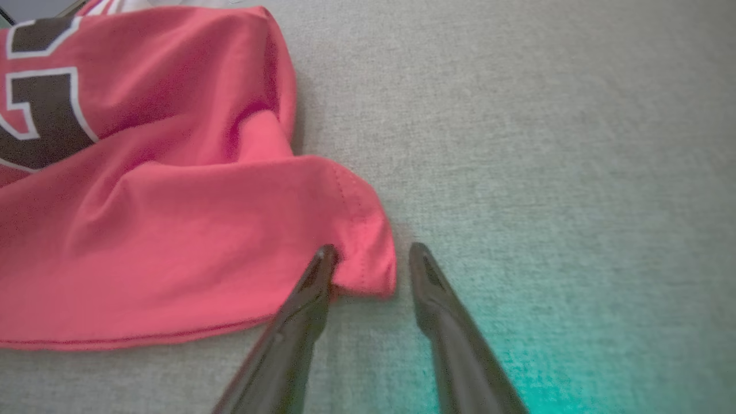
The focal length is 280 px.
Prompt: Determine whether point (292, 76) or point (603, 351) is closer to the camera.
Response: point (603, 351)

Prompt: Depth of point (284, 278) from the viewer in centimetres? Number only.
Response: 10.6

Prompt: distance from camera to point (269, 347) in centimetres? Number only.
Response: 6.9

